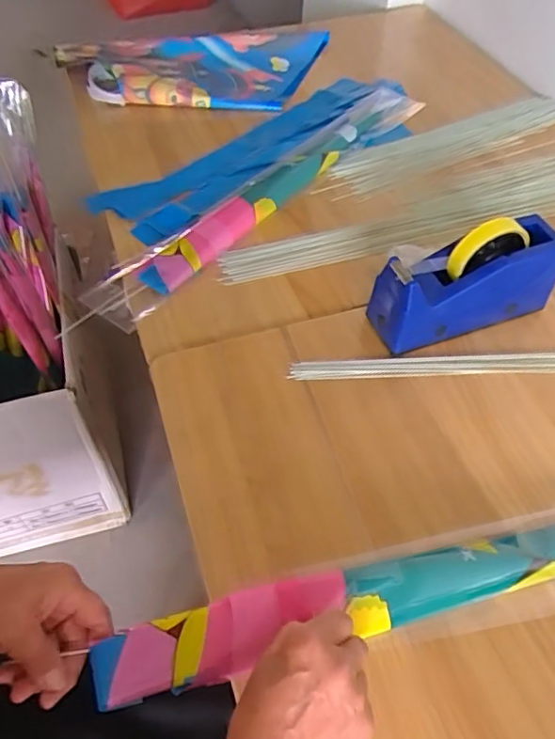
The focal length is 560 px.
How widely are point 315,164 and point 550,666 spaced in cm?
68.0

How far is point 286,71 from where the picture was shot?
3.485ft

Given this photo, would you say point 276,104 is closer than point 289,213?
No

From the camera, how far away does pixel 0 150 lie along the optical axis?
778 mm

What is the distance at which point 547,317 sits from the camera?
0.660 meters

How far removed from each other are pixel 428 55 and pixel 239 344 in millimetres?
975

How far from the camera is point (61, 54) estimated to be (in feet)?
3.492

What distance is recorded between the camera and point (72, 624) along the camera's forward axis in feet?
1.338

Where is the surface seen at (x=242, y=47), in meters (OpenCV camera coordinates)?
(-0.070, -0.638, 1.115)

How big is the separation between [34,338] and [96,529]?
427mm

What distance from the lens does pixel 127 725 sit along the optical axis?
42.3 centimetres

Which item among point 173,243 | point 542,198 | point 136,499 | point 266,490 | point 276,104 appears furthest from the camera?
point 136,499

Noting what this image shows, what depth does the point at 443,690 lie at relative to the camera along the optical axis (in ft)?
1.368

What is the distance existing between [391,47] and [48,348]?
0.979m

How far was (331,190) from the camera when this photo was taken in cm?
81.8

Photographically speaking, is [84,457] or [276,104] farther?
[276,104]

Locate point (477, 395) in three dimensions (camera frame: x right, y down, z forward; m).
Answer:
(0.213, 0.028, 0.600)

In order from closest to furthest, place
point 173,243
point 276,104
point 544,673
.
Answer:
point 544,673 → point 173,243 → point 276,104

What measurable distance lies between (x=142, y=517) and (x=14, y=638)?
71.7cm

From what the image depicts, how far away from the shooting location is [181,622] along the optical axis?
0.409m

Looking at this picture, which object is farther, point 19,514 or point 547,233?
point 19,514

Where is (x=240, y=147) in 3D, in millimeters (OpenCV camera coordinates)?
(-58, -345, 873)

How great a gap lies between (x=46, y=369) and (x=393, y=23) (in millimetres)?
1048
